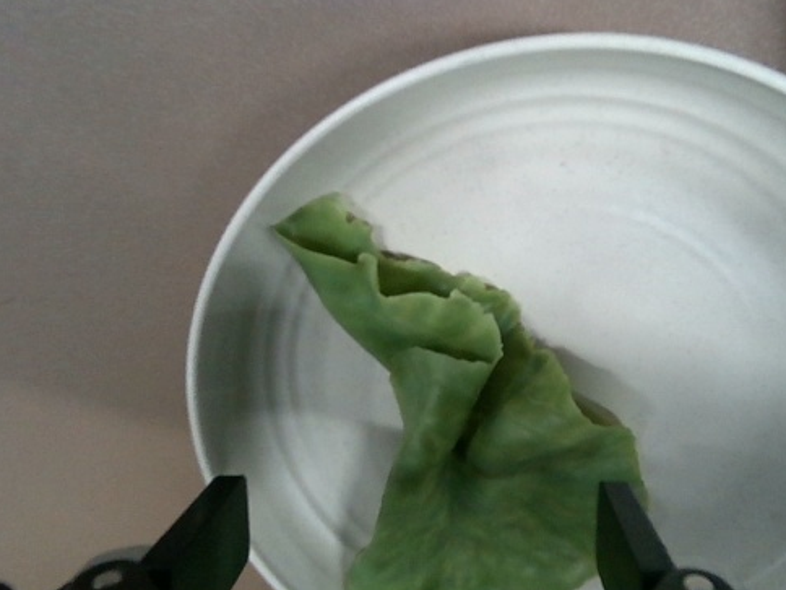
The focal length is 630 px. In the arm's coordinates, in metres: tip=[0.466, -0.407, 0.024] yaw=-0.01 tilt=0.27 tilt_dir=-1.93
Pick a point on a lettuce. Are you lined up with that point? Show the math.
Lettuce: at (484, 529)
Going straight down, the gripper lands at: (423, 514)
Offset right in the picture ~ 0.015 m
Offset up in the picture ~ -0.009 m
Picture right, in the arm's axes = (cos(yaw), sin(yaw)) = (cos(-0.01), sin(-0.01)) = (1.000, -0.010)
Picture up, in the arm's axes = (-sin(yaw), cos(yaw)) = (0.010, 1.000)
Move = offset right * picture right + offset up * picture up = 0.015 * (1.000, -0.010) + (-0.009) * (0.010, 1.000) = (0.015, -0.009) m
Goal = tip + move = (0.466, -0.407) + (0.015, -0.009) = (0.481, -0.416) m
Distance to move = sqrt(0.015**2 + (-0.009)**2) = 0.017 m
Lined up (within 0.02 m)? 0.017 < 0.02, so yes
